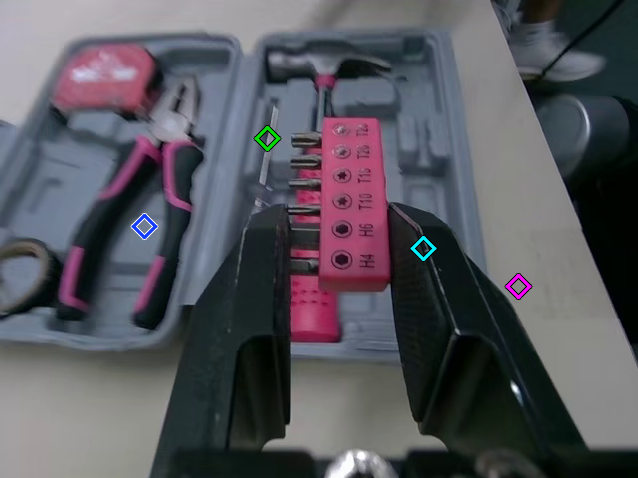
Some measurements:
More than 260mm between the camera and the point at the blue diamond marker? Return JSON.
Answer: {"estimate": false}
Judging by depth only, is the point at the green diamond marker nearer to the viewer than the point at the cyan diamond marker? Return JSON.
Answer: {"estimate": false}
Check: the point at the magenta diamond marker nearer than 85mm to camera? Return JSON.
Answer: {"estimate": false}
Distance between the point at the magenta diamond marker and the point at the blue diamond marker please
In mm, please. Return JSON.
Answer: {"estimate_mm": 187}
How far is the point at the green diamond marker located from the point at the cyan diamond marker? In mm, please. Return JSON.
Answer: {"estimate_mm": 162}
